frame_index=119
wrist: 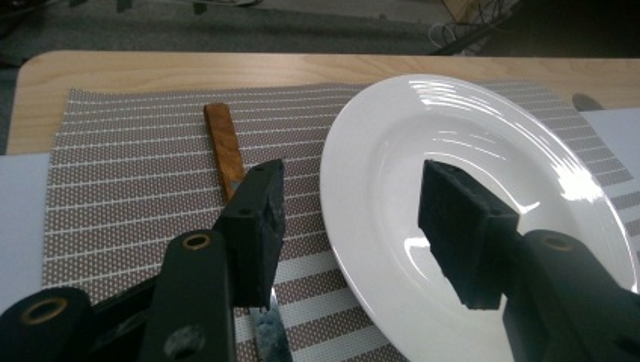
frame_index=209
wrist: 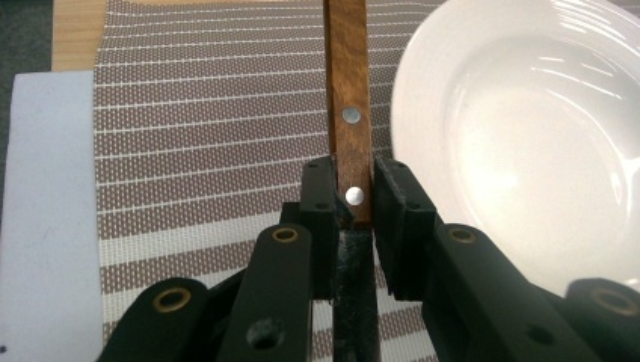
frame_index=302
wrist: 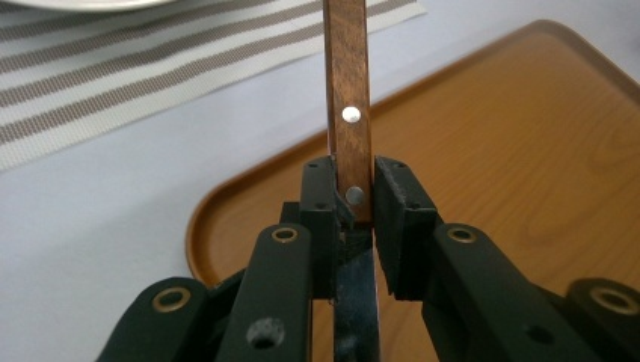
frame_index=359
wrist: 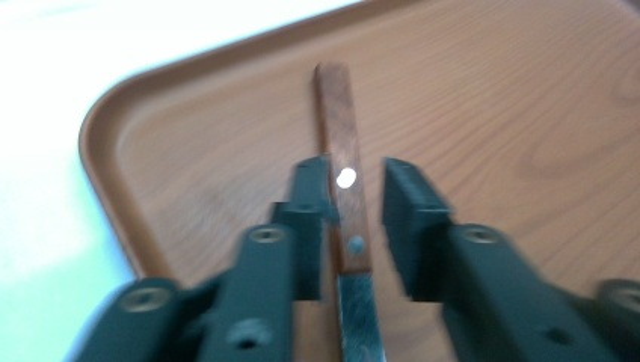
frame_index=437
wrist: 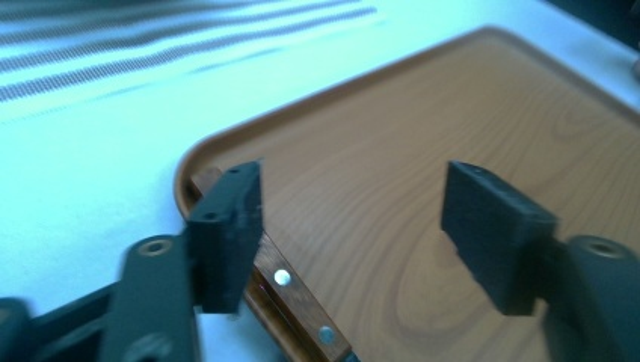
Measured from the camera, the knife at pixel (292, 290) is 0.13 m away.
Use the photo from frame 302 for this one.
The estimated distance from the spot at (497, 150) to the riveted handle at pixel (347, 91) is 0.18 m.
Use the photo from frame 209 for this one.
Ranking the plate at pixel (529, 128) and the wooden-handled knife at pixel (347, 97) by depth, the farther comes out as the plate.
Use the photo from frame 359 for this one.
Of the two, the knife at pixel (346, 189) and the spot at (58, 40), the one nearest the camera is the knife at pixel (346, 189).
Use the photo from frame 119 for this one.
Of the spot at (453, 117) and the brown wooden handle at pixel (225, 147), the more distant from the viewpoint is the spot at (453, 117).
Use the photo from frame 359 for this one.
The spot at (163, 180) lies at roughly 0.13 m from the camera.
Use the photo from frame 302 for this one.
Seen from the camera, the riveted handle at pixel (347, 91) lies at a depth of 0.10 m.
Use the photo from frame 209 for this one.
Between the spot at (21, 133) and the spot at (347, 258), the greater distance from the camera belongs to the spot at (21, 133).
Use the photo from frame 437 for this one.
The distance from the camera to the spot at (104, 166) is 0.16 m.
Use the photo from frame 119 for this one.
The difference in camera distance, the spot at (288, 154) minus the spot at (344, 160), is 0.03 m.
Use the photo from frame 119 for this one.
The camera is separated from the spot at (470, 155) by 0.24 m.
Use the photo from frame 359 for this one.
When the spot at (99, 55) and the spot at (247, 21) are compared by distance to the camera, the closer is the spot at (99, 55).
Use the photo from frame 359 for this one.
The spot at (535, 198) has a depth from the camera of 0.16 m.
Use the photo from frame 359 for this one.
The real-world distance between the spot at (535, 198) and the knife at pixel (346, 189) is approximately 0.10 m.
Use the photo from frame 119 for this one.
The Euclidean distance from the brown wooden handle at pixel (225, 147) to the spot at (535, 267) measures 0.17 m.
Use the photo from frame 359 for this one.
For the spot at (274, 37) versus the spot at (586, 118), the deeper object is the spot at (586, 118).
